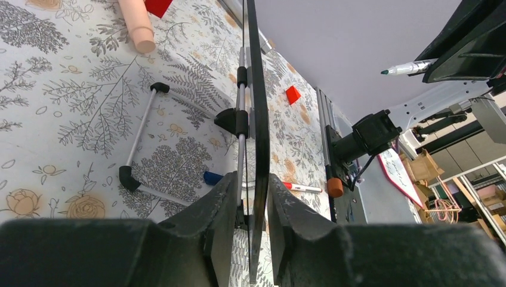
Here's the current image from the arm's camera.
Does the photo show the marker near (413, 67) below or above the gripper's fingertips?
above
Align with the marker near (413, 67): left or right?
right
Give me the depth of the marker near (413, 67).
approx. 8.8 inches
